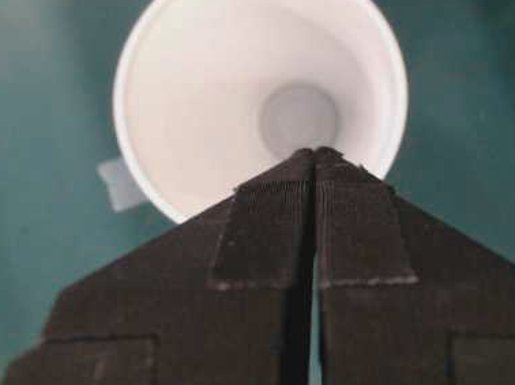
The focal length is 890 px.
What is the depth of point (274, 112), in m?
0.307
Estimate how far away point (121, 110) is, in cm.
23.5
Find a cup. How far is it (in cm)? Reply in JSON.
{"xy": [260, 83], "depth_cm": 30.2}
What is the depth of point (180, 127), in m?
0.264
